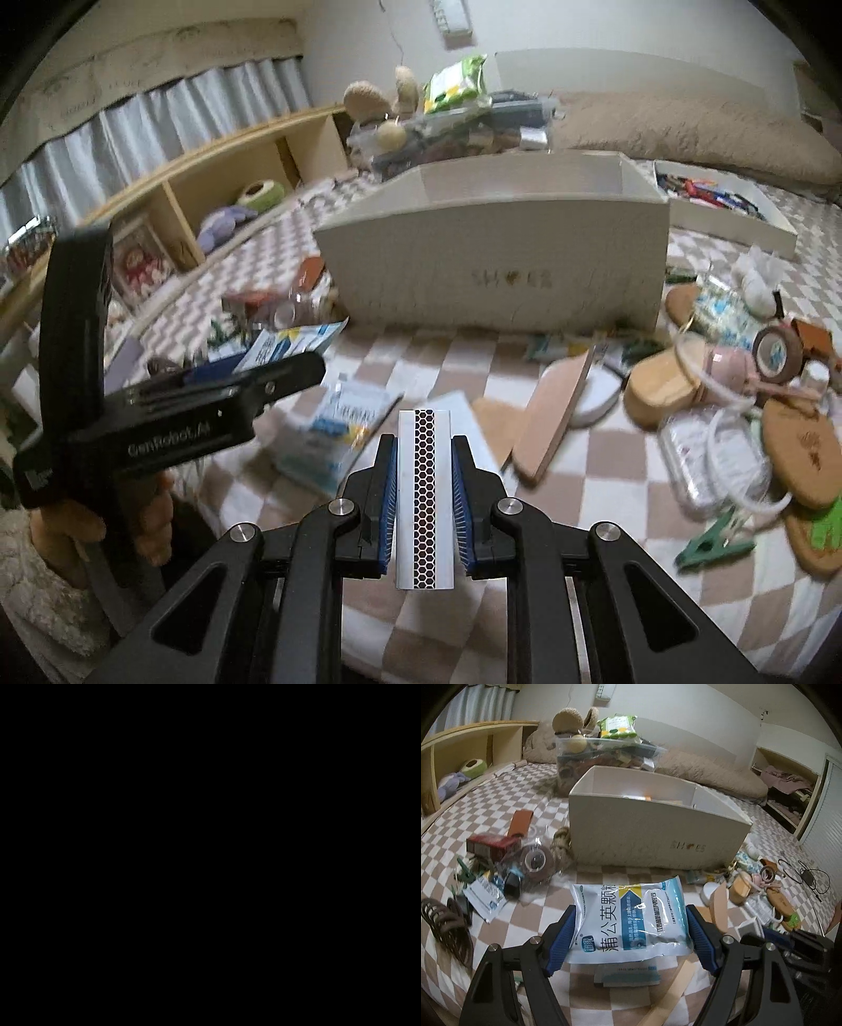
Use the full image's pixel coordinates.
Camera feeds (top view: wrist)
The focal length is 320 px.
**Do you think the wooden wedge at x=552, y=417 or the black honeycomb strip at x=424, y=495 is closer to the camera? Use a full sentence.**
Between the black honeycomb strip at x=424, y=495 and the wooden wedge at x=552, y=417, the nearer to the camera turns out to be the black honeycomb strip.

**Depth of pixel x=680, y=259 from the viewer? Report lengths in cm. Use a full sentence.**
Pixel x=680, y=259 appears at a camera distance of 29.6 cm.

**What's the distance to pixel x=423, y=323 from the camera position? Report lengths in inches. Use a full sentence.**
Relative to the camera, pixel x=423, y=323 sits at a depth of 12.1 in.

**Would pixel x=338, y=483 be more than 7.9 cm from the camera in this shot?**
Yep

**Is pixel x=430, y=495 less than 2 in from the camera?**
Nope

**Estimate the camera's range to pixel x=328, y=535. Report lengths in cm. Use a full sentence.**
The camera sees pixel x=328, y=535 at a depth of 6.7 cm.

